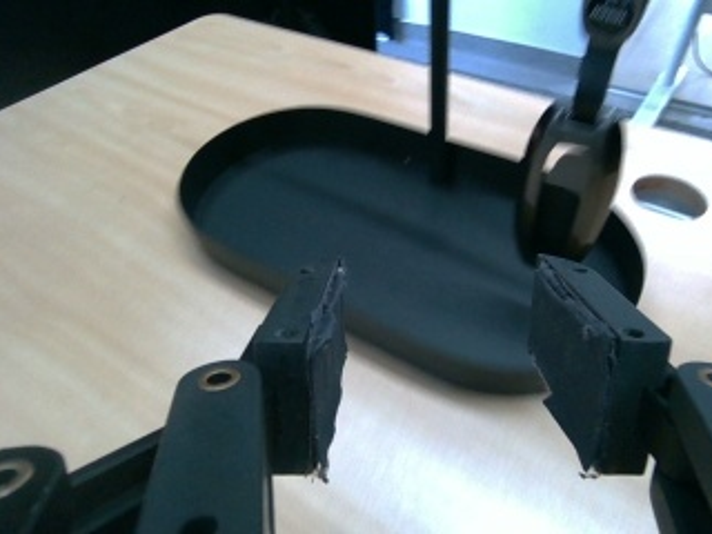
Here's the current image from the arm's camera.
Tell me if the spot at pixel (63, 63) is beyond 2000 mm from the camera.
no
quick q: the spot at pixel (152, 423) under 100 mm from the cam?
no
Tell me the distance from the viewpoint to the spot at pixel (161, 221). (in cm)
The camera is 34.8 cm from the spot at pixel (161, 221).
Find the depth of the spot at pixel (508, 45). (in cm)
That's 191.7 cm.
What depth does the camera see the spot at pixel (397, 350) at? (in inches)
I'd say 9.8 in.
